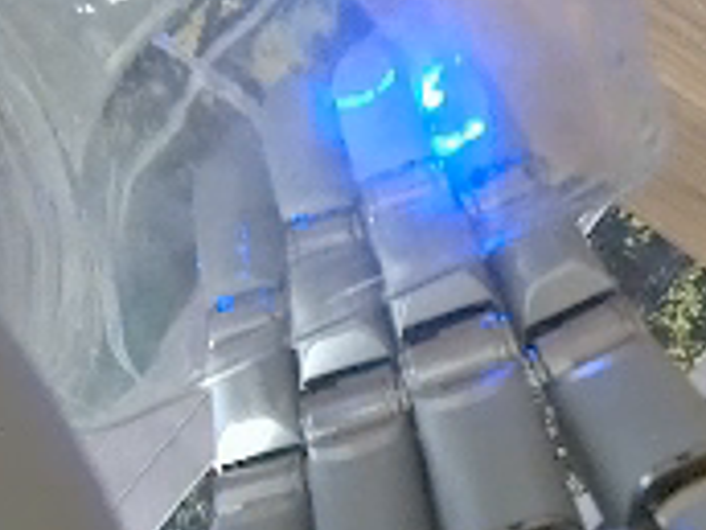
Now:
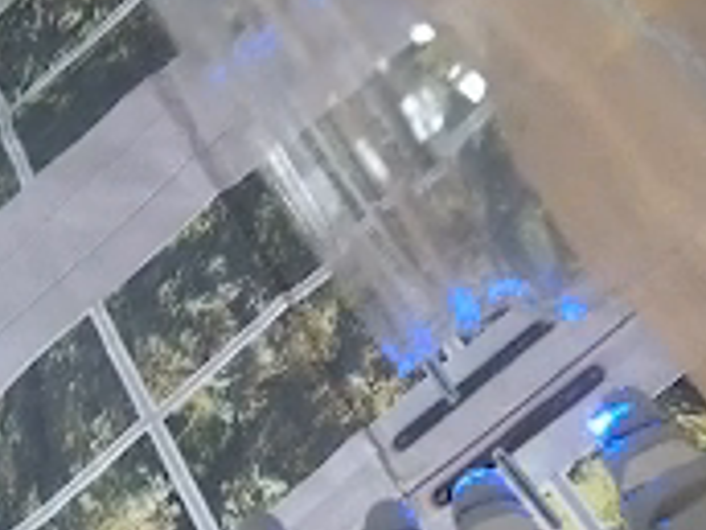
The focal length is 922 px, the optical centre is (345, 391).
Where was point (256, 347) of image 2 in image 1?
hidden
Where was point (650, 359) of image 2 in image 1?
out of view
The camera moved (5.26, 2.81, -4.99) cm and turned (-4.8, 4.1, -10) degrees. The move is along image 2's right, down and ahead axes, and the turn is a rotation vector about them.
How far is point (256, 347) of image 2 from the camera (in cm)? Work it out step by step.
Same point in image 1: hidden, so can't triangulate
Depth by eye ≈ 64.4 cm
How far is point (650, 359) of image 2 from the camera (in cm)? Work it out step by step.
Same point in image 1: out of view, so can't triangulate
Depth by eye ≈ 53.6 cm
